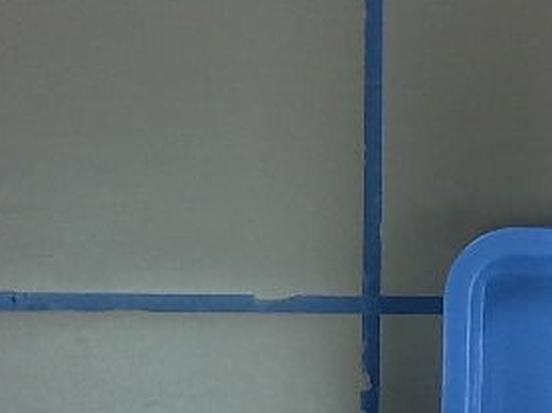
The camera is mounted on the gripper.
<question>Checking: how far is the point at (396, 52) from my camera right now? Reply in plain English.</question>
<answer>The camera is 49.8 cm from the point at (396, 52).</answer>
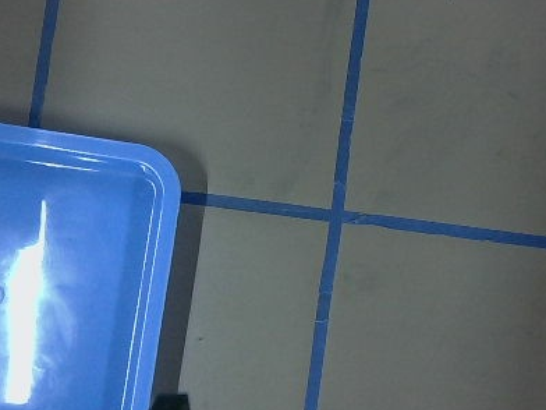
<question>Checking: how far is the point at (39, 202) from my camera right now? Reply in plain English.</question>
<answer>The camera is 53.0 cm from the point at (39, 202).</answer>
